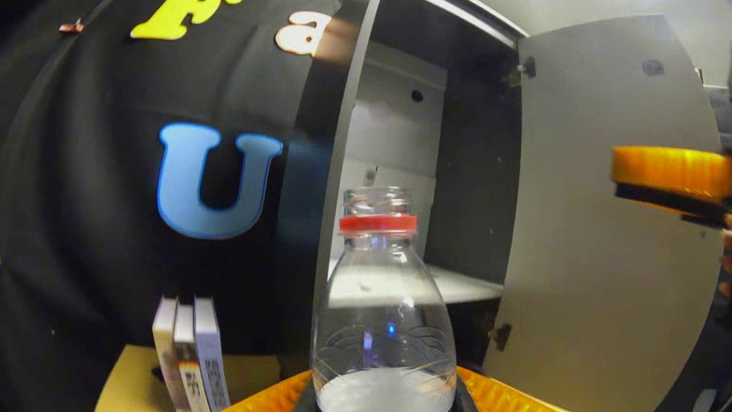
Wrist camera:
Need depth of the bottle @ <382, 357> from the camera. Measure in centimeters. 8.6 centimeters.
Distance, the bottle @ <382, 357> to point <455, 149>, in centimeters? 69.8 centimeters.
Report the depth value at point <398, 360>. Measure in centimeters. 8.5 centimeters.
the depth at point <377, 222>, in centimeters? 10.5 centimeters.
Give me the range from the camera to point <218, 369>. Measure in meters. 0.339 meters.
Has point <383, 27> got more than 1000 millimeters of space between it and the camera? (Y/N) N.
